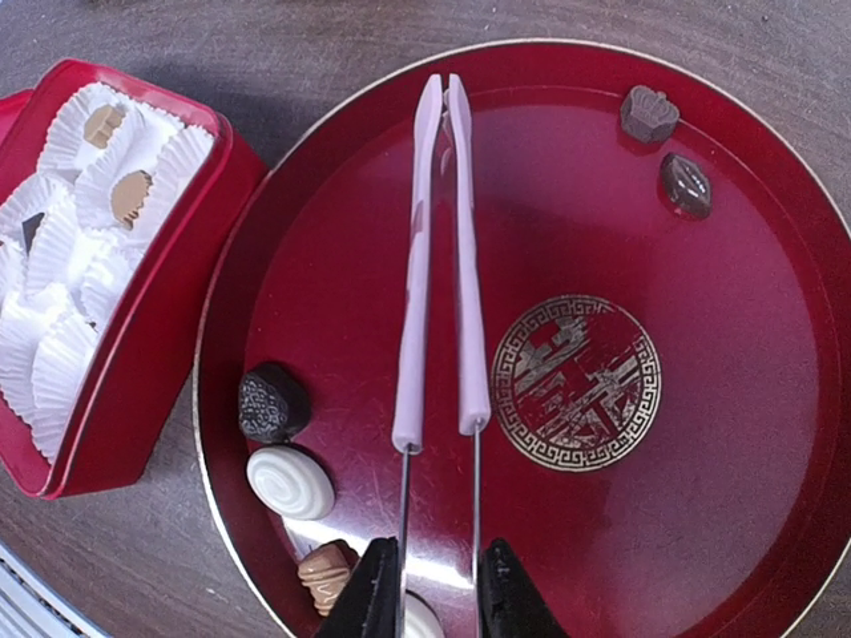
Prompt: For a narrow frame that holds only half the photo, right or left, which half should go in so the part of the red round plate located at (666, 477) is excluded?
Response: left

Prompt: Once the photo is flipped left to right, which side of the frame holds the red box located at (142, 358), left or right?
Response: right

